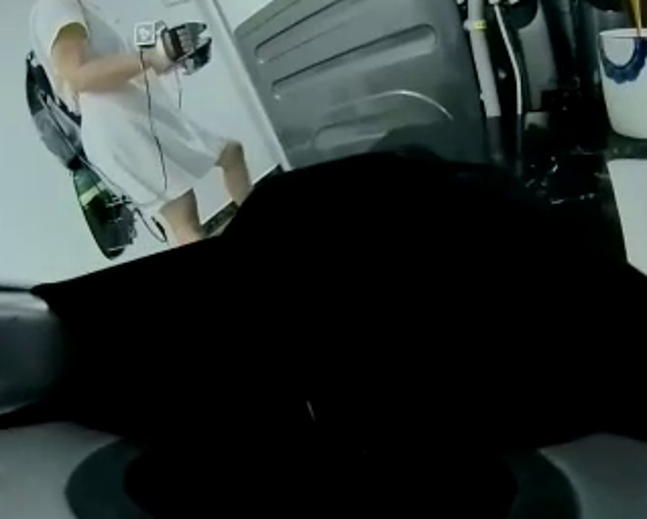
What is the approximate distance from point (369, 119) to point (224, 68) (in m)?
1.831

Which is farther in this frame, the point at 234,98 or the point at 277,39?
the point at 234,98

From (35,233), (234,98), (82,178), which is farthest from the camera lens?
(234,98)

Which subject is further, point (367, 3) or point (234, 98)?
point (234, 98)

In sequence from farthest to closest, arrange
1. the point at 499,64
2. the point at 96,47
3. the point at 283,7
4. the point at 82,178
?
the point at 82,178 → the point at 96,47 → the point at 283,7 → the point at 499,64

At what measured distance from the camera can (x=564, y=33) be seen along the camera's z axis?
1.002 metres

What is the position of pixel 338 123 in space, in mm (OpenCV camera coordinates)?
(35, -303, 644)

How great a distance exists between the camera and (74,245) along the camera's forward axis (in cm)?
140.4

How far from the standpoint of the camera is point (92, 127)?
79.6 cm

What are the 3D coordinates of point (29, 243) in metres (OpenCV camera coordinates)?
(-1.522, -0.051, 1.224)

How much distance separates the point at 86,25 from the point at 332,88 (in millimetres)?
836

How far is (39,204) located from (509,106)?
1968 millimetres

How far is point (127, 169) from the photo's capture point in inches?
35.60

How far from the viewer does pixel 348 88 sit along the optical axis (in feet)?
1.868

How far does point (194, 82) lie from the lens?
1.740 m

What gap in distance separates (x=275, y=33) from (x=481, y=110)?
1.494ft

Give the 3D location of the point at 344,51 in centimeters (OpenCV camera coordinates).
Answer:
(4.4, -39.9, 51.7)

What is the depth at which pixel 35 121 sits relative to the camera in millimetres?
770

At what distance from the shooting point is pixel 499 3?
361 millimetres

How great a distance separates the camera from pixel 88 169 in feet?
3.070

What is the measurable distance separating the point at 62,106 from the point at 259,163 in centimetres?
152.0

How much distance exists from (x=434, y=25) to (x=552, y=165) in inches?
13.54
